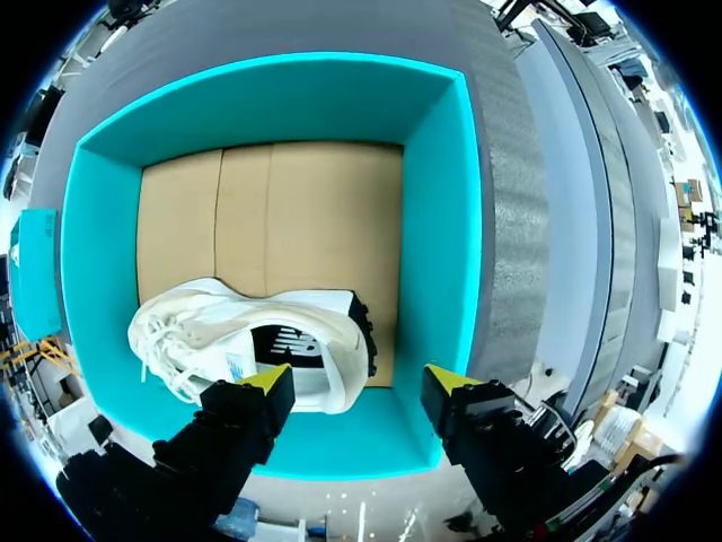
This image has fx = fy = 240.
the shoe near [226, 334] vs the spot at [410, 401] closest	shoe near [226, 334]
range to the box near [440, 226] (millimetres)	157
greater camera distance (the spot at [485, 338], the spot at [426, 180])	spot at [485, 338]
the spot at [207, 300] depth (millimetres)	188
